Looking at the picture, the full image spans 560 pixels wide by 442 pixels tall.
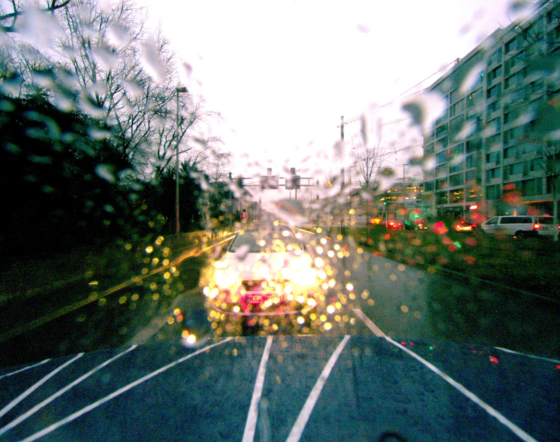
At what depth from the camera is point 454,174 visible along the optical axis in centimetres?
5118

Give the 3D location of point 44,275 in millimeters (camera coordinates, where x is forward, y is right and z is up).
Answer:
(4402, -4772, -1092)

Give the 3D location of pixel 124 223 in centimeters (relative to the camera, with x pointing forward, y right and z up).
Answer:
(854, -604, -9)

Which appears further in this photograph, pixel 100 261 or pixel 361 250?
pixel 361 250

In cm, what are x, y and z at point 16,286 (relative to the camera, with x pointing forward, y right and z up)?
(389, -476, -118)

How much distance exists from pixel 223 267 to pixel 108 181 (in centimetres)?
501

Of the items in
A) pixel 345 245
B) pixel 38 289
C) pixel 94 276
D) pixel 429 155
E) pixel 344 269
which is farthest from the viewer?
pixel 429 155

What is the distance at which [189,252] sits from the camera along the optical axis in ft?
37.0

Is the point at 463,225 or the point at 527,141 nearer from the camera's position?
the point at 463,225

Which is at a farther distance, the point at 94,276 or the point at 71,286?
the point at 94,276

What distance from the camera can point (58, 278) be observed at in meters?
4.70

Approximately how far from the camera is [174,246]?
1053 centimetres

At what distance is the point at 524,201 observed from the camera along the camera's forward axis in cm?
3537

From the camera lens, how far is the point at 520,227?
18055 millimetres

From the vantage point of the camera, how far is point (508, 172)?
123 feet

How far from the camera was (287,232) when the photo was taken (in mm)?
5443

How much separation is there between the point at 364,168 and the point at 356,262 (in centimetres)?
834

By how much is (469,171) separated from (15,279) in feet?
204

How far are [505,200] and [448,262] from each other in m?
43.6

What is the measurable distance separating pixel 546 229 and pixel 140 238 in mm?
27016

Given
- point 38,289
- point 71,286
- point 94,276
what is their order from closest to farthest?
point 38,289 < point 71,286 < point 94,276

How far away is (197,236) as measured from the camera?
13780 millimetres

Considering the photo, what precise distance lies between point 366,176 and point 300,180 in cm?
1581
